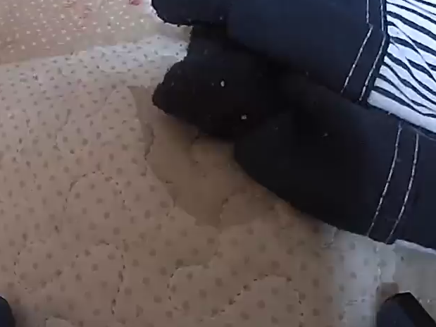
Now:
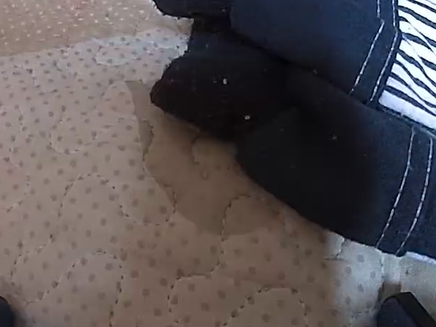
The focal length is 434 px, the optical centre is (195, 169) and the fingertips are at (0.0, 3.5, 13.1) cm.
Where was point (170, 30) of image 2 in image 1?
[170, 38]
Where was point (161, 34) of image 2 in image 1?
[161, 42]
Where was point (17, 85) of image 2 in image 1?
[24, 91]
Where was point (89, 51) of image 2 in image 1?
[92, 59]
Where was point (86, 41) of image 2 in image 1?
[90, 49]
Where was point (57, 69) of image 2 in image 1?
[62, 75]
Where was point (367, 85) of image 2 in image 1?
[356, 85]
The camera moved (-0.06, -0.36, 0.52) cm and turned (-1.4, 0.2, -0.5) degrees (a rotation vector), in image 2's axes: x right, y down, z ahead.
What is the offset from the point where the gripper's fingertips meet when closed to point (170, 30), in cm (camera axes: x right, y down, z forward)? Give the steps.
Match in image 1: (170, 38)
Lens distortion: small
Corrected for the turn = (170, 38) rotated by (1.4, -0.2, 0.5) degrees = (169, 26)
Parallax in y = 26 - 30 = -4 px, too small to triangulate
Depth by eye ~ 16.0 cm
Right of the camera ~ -0.9 cm
Down from the camera ~ -5.3 cm
Offset = (right, down, depth) - fingertips = (-0.9, -5.3, 16.0) - (0.0, 3.5, 13.1) = (-0.9, -8.8, 2.9) cm
If I closed now, would that point be between the fingertips? no
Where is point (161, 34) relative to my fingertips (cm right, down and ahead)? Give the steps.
Match in image 1: (161, 42)
Lens distortion: small
Corrected for the turn = (161, 42) rotated by (1.4, -0.2, 0.5) degrees = (160, 30)
Parallax in y = 30 - 34 = -4 px, too small to triangulate
Depth by eye ~ 15.7 cm
Right of the camera = (x - centre x) * depth / focal length = (161 - 195) * 15.7 / 434 = -1.2 cm
Down from the camera = (y - centre y) * depth / focal length = (34 - 169) * 15.7 / 434 = -4.9 cm
Offset = (right, down, depth) - fingertips = (-1.2, -4.9, 15.7) - (0.0, 3.5, 13.1) = (-1.2, -8.4, 2.6) cm
If I closed now, would that point be between the fingertips? no
